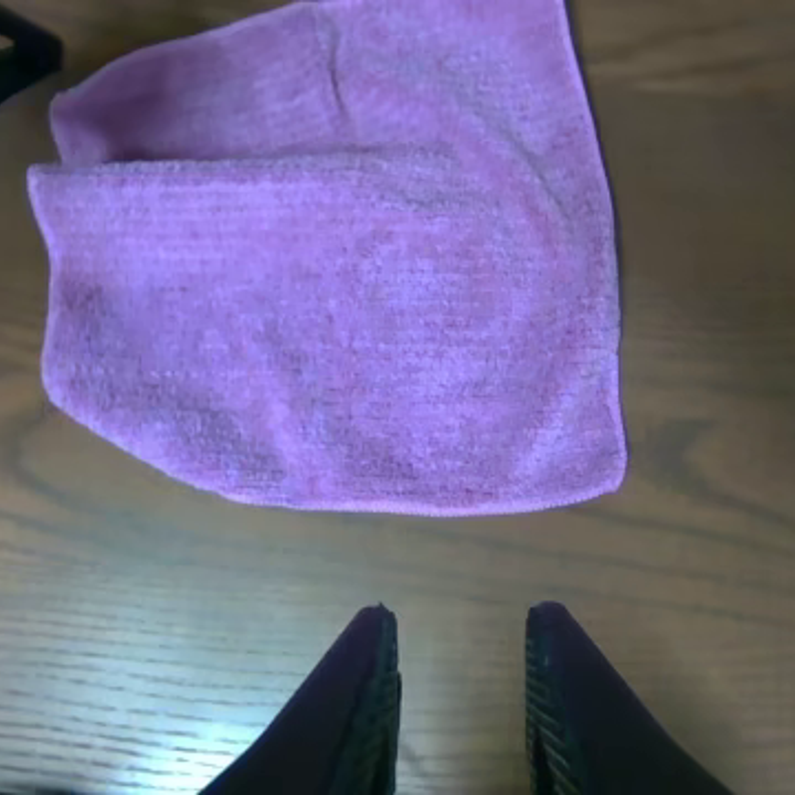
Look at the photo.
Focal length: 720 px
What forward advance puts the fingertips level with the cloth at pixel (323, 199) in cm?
30.9 cm.
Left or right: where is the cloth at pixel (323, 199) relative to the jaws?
Left.
